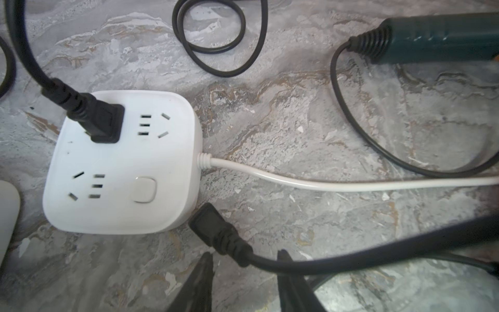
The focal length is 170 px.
If you counted objects on each side of the photo's vertical midline, which side's count, left or right, would leave out the black plug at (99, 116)? -> Right
Would a rightward sideways sweep of the gripper, in the camera's view, be the direction that could clip the black plug? -> No
Which side of the image, right or left, is farther from the white square power strip? -> Right
